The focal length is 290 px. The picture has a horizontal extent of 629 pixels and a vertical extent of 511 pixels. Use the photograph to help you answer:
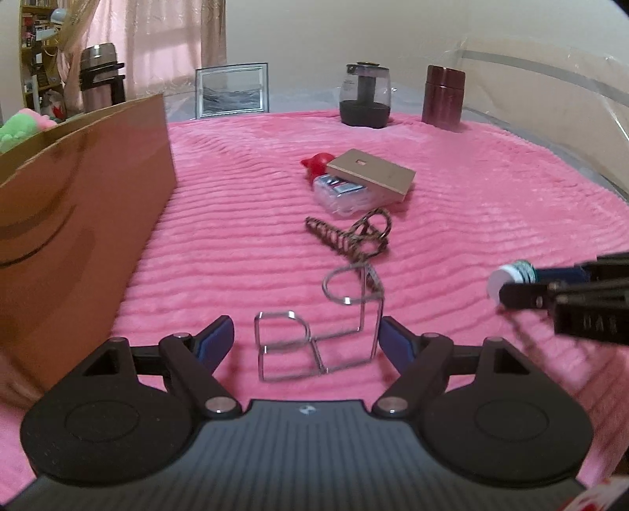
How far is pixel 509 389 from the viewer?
2.20 inches

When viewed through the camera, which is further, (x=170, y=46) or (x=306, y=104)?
(x=170, y=46)

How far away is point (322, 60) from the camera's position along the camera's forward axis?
1200 millimetres

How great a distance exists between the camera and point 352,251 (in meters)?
0.238

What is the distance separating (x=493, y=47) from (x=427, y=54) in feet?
1.260

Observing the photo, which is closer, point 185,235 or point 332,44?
point 185,235

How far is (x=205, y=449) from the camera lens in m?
0.046

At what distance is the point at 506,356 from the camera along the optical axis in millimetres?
73

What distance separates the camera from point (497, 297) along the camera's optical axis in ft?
0.586

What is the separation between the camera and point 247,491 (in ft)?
0.121

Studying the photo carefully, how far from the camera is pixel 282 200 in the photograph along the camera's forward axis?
0.323 meters

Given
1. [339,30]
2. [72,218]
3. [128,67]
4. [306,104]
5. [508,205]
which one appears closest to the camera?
[72,218]

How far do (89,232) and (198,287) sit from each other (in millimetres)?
91

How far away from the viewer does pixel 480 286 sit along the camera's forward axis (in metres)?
0.207

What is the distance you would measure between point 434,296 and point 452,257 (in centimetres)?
5.5

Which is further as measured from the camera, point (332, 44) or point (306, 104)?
point (332, 44)

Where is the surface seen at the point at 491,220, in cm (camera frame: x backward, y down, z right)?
(-29.9, -3.5, 22.0)

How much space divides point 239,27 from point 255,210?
1242mm

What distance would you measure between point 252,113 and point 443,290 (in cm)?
73.3

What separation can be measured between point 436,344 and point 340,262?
0.501 ft

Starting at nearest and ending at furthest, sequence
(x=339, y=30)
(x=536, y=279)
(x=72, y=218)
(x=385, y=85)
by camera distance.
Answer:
(x=72, y=218) → (x=536, y=279) → (x=385, y=85) → (x=339, y=30)

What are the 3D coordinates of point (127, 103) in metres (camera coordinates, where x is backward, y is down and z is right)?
(-0.289, -0.186, -0.228)

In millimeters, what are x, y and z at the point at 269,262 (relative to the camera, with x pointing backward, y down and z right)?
(-237, 11, -30)
